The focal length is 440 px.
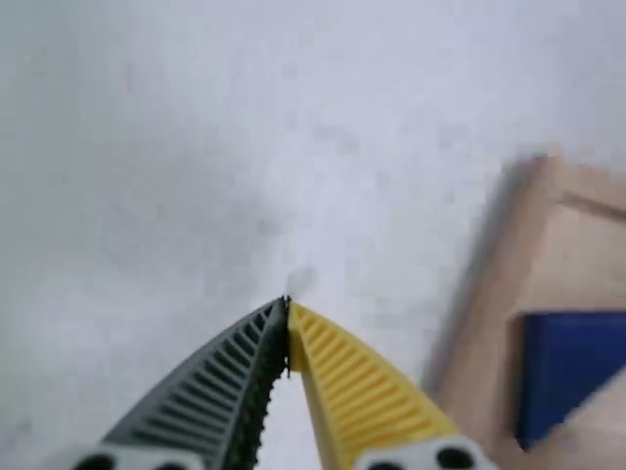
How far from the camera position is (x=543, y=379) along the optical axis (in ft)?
0.47

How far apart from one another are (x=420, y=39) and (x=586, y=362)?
116 mm

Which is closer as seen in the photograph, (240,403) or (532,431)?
(240,403)

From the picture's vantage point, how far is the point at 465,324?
145mm

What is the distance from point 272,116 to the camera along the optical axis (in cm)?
13.6

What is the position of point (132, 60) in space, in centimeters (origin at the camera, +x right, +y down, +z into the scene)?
(-5.4, -5.3, 13.3)

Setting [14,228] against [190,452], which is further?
[14,228]

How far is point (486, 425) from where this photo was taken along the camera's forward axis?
0.15 metres

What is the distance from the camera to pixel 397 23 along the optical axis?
5.23 inches

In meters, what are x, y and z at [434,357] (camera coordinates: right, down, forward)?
(0.040, 0.040, 0.147)

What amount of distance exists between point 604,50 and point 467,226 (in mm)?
67

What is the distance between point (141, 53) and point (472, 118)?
10.3 centimetres

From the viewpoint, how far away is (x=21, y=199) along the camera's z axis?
13.9 cm

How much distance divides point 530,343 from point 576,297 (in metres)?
0.02

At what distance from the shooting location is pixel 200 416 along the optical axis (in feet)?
0.27

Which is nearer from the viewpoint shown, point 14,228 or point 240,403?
point 240,403

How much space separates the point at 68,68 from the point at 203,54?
41 millimetres

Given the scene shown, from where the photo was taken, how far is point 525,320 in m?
0.14

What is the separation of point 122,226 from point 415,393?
0.332 ft

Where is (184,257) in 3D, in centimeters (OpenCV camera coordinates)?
(-4.1, 0.6, 14.1)

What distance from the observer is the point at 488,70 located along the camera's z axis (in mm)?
135
